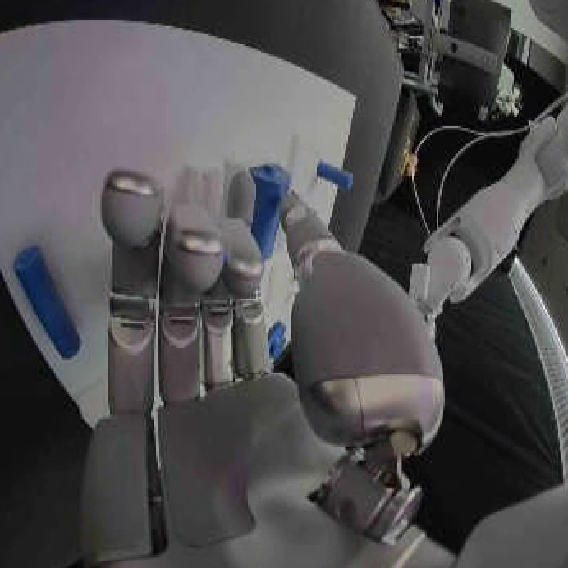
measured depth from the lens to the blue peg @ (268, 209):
154 millimetres
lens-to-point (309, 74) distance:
170 millimetres
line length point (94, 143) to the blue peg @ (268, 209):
115 millimetres
